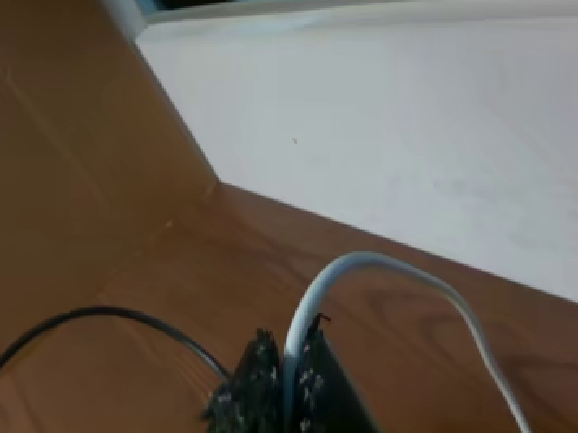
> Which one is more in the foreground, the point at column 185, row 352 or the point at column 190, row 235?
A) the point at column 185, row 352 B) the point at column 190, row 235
A)
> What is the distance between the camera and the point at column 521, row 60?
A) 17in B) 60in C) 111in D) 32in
A)
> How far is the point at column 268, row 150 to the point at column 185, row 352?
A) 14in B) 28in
A)
